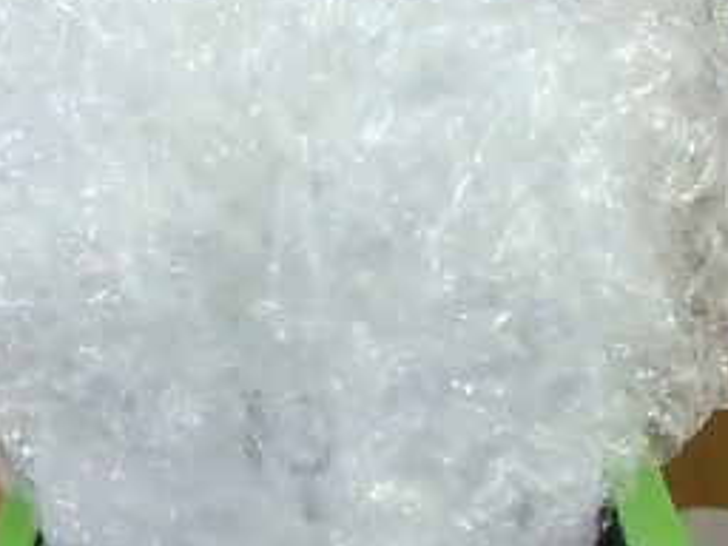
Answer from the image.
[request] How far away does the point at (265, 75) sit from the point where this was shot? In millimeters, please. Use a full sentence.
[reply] From where the picture was taken, the point at (265, 75) is about 96mm away.
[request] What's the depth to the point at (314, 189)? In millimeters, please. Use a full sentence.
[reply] The depth of the point at (314, 189) is 99mm.
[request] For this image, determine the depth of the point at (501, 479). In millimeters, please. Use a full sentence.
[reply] The point at (501, 479) lies at roughly 114mm from the camera.
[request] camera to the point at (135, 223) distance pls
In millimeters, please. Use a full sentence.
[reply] Looking through the camera, the point at (135, 223) is about 100mm away.
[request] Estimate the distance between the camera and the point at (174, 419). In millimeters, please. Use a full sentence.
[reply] The point at (174, 419) lies at roughly 108mm from the camera.
